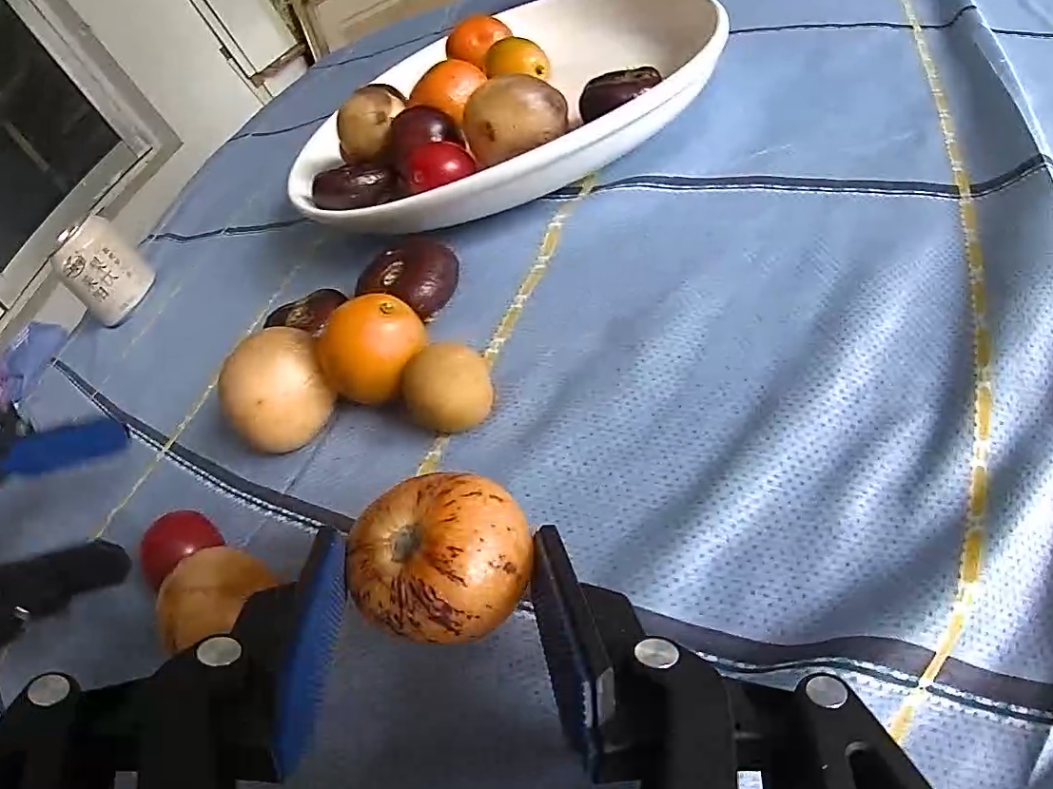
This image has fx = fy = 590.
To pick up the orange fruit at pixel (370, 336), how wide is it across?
Approximately 3.0 centimeters.

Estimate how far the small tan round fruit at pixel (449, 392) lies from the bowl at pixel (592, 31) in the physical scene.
Approximately 29.1 centimeters.

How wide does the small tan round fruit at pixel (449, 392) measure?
Approximately 2.7 centimeters.

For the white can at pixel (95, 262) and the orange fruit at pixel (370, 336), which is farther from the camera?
The white can.

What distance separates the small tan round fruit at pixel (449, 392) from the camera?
Approximately 17.3 centimeters.

